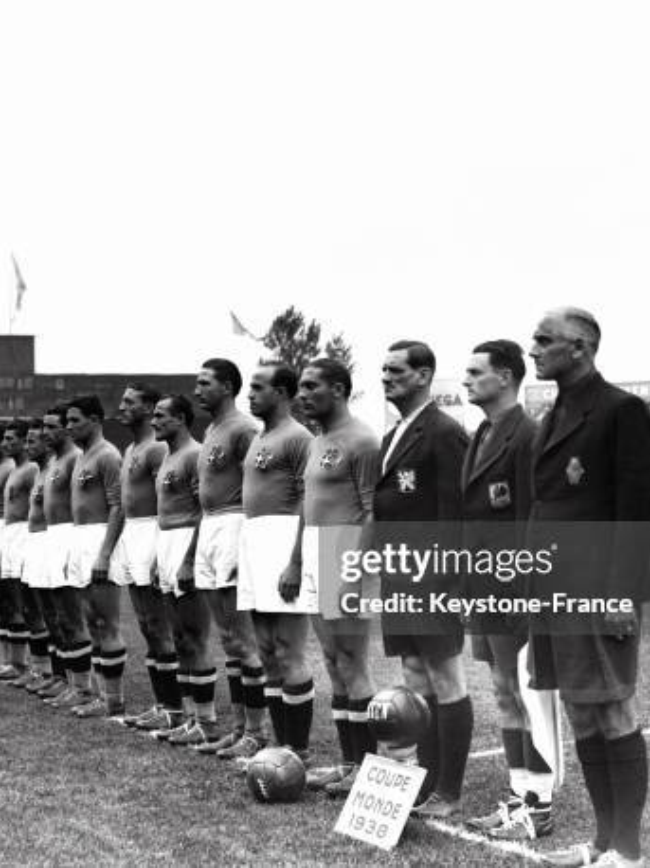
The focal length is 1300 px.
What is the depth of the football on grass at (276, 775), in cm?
673.0
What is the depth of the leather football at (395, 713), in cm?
596.1
